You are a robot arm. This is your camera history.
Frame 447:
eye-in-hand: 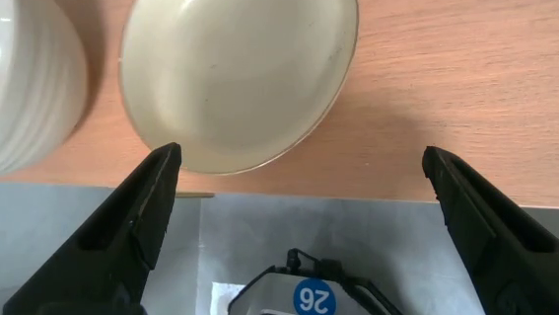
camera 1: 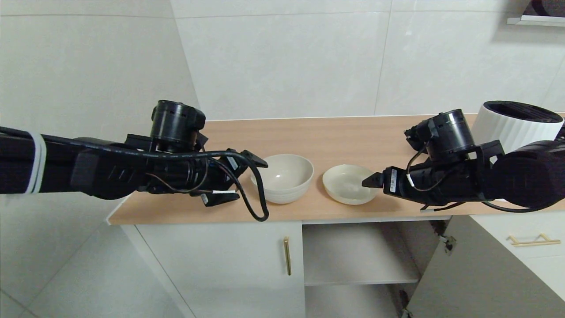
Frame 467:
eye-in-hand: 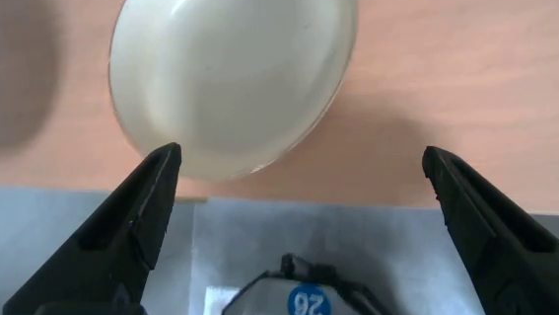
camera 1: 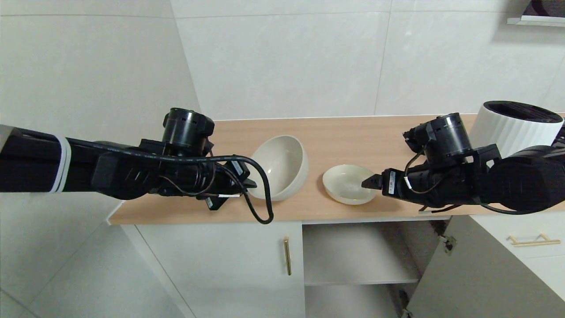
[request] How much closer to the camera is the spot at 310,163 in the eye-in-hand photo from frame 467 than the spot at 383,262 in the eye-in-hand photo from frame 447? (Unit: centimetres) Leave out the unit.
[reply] 76.7
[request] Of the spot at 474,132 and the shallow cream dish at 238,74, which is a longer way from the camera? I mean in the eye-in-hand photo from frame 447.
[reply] shallow cream dish at 238,74
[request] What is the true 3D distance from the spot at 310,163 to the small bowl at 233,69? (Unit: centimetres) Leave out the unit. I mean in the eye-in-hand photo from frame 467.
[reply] 8.4
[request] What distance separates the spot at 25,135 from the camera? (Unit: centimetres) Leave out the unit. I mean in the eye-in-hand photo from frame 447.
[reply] 20.3
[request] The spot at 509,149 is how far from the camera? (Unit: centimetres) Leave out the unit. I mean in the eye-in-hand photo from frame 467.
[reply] 14.8
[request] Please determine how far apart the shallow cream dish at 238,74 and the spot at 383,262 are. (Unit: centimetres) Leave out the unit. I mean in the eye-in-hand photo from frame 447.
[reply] 88.6
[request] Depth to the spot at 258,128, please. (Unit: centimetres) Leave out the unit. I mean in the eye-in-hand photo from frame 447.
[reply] 20.3
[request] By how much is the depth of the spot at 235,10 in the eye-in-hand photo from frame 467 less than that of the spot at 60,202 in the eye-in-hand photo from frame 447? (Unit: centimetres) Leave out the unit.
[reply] 49.5
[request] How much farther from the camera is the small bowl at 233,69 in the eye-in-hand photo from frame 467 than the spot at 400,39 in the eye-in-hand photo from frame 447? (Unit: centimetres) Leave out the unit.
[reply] 3.5
